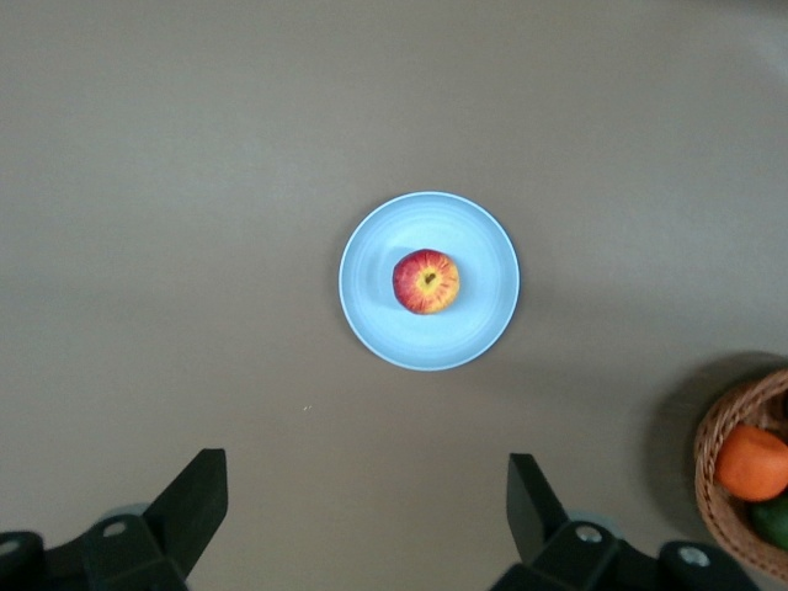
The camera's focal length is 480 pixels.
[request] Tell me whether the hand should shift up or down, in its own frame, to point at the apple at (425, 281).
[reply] It's up.
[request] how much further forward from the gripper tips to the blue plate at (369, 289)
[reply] The blue plate at (369, 289) is 0.389 m ahead.
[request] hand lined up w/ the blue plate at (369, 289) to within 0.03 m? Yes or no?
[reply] no
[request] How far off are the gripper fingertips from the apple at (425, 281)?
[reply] Around 0.329 m, I'd say.
